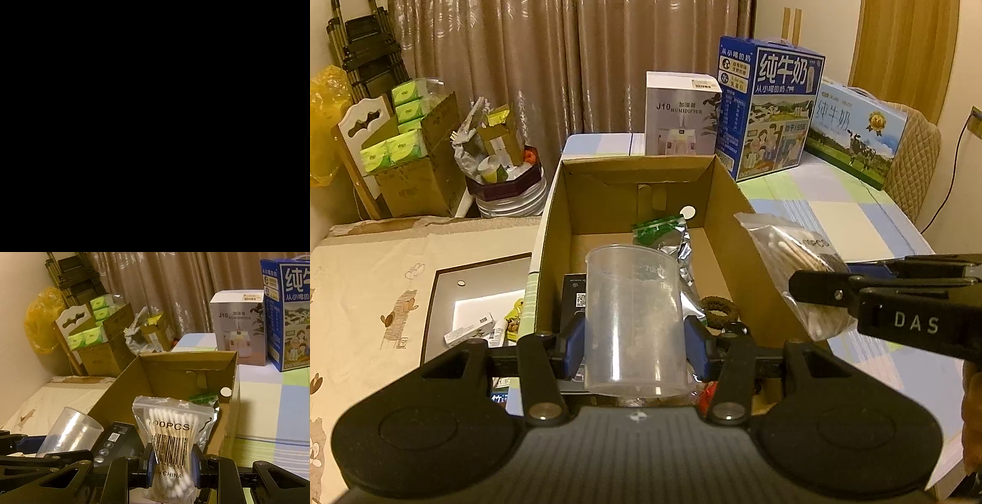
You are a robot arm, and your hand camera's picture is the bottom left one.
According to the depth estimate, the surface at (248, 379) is 0.5 m from the camera.
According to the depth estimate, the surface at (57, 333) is 1.3 m from the camera.
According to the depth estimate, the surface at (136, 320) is 1.2 m from the camera.
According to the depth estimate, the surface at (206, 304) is 1.5 m from the camera.
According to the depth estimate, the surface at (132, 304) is 1.8 m from the camera.
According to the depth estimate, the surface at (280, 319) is 0.4 m from the camera.
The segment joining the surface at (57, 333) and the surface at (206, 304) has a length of 1.1 m.
